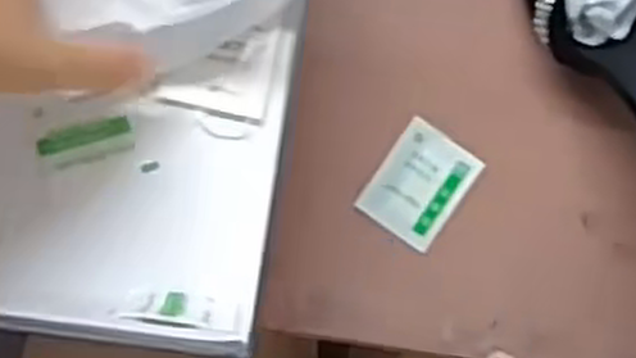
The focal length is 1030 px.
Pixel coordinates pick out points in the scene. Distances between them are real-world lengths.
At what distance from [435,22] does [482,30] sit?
0.020 meters

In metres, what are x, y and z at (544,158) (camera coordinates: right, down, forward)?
(0.094, -0.008, 0.423)

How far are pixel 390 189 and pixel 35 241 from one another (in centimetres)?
14.2

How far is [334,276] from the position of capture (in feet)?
1.366

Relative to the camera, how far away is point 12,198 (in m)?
0.399

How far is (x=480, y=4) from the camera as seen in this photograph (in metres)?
0.423

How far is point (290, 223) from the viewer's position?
0.416m

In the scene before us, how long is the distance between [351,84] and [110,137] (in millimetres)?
99

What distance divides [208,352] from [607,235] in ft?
0.627

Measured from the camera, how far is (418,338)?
42.1 centimetres

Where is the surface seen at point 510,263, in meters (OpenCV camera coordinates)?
(0.080, 0.035, 0.424)

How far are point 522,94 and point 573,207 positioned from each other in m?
0.052

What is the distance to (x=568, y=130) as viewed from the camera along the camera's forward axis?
42.3cm

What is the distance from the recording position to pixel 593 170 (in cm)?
42.7

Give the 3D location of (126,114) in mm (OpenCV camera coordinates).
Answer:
(-76, -25, 410)

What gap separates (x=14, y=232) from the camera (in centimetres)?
39.8

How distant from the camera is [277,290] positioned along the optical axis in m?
0.413

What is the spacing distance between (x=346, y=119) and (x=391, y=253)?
0.057 m
